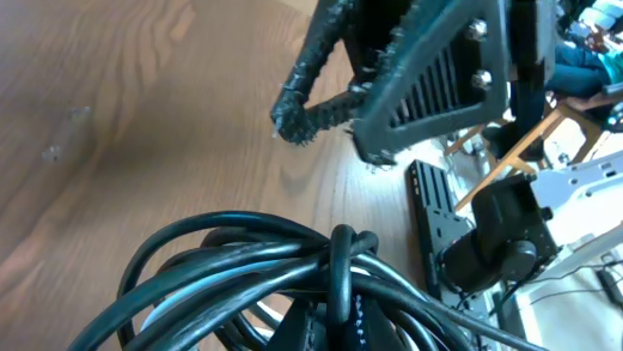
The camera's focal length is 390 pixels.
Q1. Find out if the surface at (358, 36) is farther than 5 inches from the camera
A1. yes

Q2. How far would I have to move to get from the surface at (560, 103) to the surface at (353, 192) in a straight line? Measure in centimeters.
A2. That's roughly 163.3 centimeters.

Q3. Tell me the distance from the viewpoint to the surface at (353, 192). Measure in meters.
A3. The camera is 0.537 meters from the surface at (353, 192).

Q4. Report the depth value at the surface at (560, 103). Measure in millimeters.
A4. Looks like 1706 millimeters.

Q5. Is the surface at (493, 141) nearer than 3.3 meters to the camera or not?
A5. yes

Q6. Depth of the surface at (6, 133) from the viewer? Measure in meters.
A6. Close to 0.387 meters.

